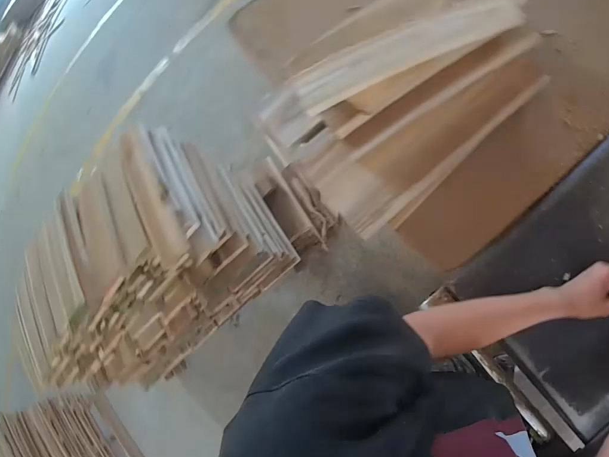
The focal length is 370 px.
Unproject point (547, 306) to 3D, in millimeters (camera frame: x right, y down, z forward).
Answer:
(323, 107, 410)

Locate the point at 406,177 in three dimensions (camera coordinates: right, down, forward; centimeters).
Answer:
(15.9, -8.1, 56.2)

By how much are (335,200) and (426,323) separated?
269mm

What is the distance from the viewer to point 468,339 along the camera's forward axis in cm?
39.7

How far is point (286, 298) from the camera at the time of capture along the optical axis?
152.2cm

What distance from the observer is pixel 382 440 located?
0.167m

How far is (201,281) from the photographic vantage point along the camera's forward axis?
1.054 m

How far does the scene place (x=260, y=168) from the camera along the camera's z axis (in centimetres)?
152.1

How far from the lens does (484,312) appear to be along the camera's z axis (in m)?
0.407

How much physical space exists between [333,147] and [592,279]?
1.506 ft

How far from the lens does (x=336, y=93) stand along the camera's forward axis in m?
0.527

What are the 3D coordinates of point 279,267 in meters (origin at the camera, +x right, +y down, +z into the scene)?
(-0.093, 0.141, 1.340)

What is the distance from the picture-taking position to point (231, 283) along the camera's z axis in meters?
1.183

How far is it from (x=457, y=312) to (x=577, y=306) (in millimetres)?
195

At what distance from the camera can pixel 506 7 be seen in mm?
444

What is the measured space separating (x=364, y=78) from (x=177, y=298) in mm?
885
